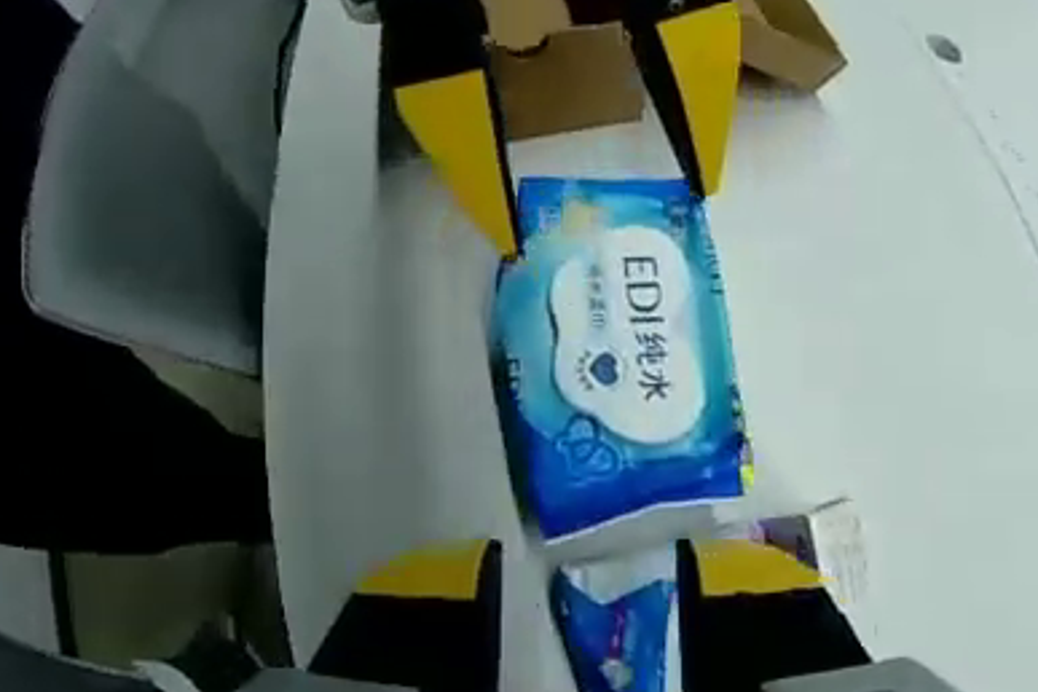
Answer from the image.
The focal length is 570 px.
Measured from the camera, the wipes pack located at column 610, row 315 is 277 millimeters away.
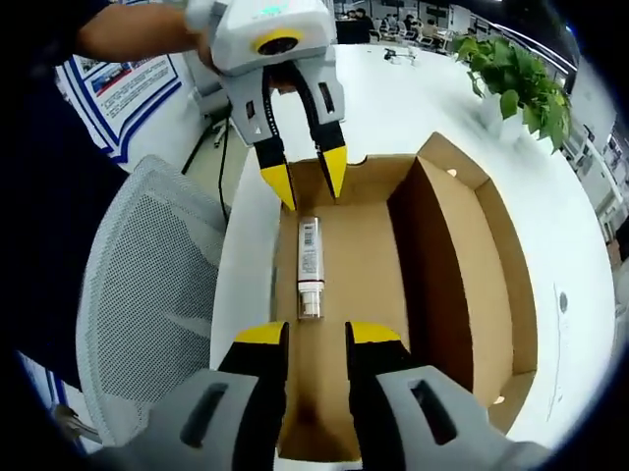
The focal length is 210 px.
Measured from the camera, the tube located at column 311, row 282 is 212 millimeters away.
